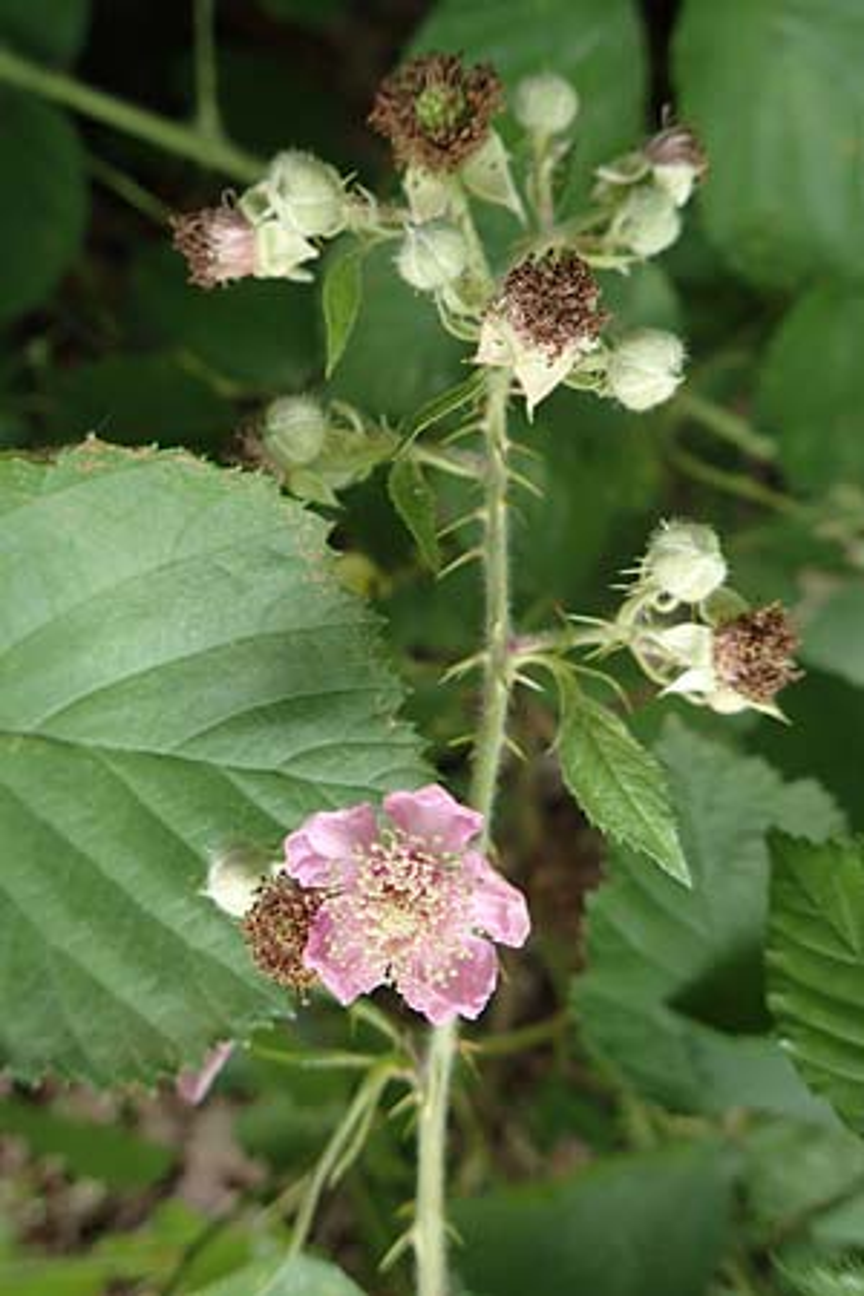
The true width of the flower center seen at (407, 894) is 1.1cm.
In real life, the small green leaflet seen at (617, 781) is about 2.4cm long.
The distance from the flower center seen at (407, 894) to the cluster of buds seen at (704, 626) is 4.1cm.
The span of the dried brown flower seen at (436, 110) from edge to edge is 1.3cm.
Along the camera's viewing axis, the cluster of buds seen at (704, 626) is 29.9cm out.
